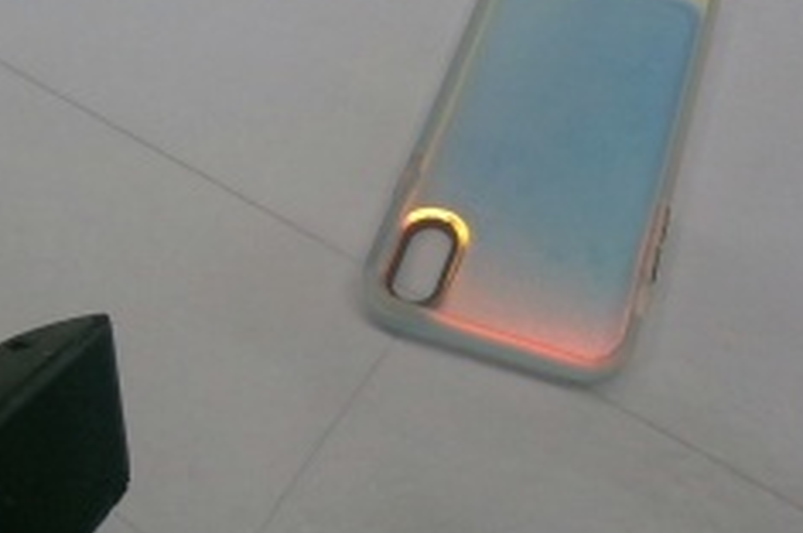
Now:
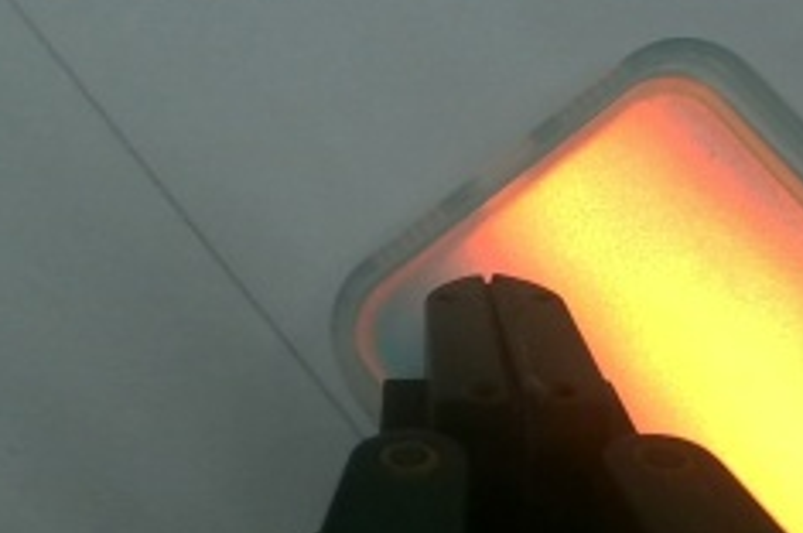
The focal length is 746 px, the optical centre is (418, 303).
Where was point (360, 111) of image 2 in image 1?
[95, 18]
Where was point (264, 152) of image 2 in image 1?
[52, 44]
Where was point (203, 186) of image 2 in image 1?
[24, 64]
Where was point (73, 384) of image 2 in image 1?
out of view
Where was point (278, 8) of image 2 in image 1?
out of view
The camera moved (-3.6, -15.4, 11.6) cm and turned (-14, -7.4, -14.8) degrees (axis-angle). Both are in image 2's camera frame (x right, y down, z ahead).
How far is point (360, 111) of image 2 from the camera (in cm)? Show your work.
Same point in image 1: (95, 18)
Lens distortion: small
Without the rotation = (95, 18) rotated by (14, 7.4, 14.8) degrees = (280, -270)
Disparity in y = -270 - 111 = -381 px
Pixels from centre = -270 - 303 = -573 px
Depth = (focal length · move down - pixels from centre · move ahead) / disparity = (746 · (-15.4) - (-573) · 11.6) / (-381) = (-11488.4 - (-6646.8)) / (-381) = -4841.6 / (-381) = 12.7 cm
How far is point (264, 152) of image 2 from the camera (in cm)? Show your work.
Same point in image 1: (52, 44)
Lens distortion: small
Without the rotation = (52, 44) rotated by (14, 7.4, 14.8) degrees = (231, -247)
Disparity in y = -247 - 152 = -399 px
Pixels from centre = -247 - 303 = -550 px
Depth = (focal length · move down - pixels from centre · move ahead) / disparity = (746 · (-15.4) - (-550) · 11.6) / (-399) = (-11488.4 - (-6380)) / (-399) = -5108.4 / (-399) = 12.8 cm
